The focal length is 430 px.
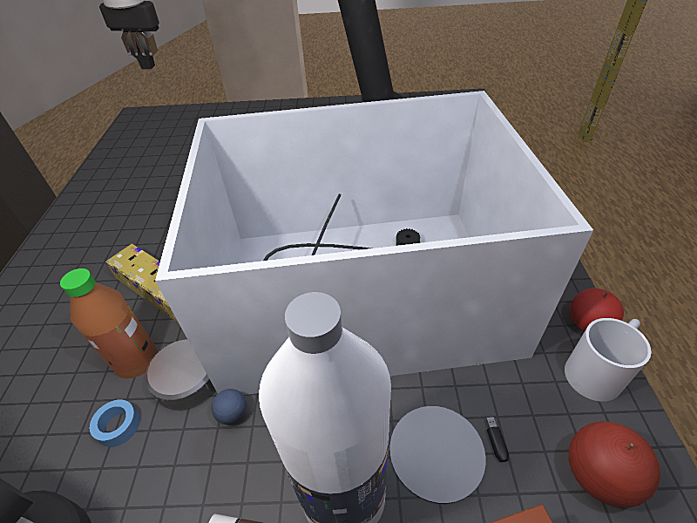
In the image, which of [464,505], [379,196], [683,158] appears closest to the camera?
[464,505]

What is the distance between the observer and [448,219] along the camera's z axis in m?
0.75

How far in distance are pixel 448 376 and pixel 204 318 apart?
306mm

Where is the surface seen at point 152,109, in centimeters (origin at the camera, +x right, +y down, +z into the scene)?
(-50.4, -39.2, 110.3)

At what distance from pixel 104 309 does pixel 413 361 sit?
1.190 feet

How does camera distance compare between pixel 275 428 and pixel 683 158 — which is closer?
pixel 275 428

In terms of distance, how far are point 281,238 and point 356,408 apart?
50.9cm

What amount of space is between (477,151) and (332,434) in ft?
1.66

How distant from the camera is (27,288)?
0.68m

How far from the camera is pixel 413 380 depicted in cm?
53.9

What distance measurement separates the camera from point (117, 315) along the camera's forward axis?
49.2cm

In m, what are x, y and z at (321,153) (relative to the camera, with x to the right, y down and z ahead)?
(-0.039, -0.160, 0.636)

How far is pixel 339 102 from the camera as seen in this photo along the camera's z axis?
1083 mm

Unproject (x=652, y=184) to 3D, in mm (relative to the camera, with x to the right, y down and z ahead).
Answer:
(1515, -385, 2137)

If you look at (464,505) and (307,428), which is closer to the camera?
(307,428)

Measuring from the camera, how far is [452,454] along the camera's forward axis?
1.544 feet

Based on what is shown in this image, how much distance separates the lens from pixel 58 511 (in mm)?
420

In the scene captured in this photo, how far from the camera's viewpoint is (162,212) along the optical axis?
0.80 m

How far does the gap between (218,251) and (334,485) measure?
1.185ft

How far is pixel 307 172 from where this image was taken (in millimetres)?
656

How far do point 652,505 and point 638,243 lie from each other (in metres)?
1.74

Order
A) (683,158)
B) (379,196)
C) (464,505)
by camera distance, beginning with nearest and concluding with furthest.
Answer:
(464,505)
(379,196)
(683,158)
